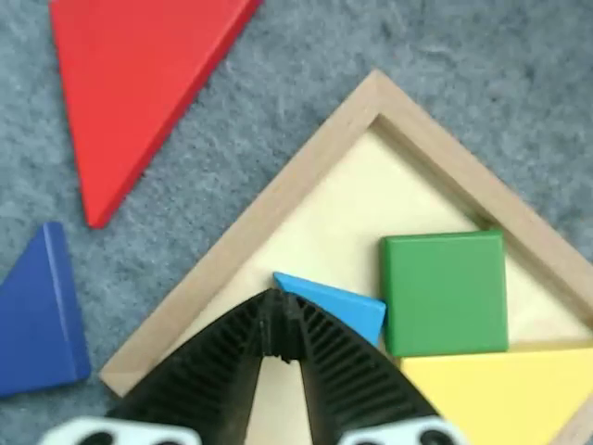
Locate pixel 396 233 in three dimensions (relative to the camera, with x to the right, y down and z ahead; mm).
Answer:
(28, 3, 130)

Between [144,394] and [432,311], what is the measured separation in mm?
79

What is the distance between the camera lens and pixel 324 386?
8.8 centimetres

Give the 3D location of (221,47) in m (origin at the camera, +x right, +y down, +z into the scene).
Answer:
(-0.026, -0.053, 0.126)

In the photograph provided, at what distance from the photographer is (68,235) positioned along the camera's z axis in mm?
130

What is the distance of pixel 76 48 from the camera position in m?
0.12

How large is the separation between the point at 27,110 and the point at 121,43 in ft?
0.12

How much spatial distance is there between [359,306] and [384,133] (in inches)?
2.11

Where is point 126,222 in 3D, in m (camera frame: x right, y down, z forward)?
(-0.056, 0.000, 0.130)

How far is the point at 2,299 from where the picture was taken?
0.393 ft

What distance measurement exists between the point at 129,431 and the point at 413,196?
0.10 m

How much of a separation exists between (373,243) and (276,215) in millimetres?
32

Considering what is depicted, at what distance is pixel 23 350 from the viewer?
120mm

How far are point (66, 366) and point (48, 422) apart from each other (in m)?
0.03

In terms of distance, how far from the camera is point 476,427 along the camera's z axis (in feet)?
0.40

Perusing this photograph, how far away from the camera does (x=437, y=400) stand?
12.2cm

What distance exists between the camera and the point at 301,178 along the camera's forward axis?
123 millimetres

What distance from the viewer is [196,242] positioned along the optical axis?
130 millimetres
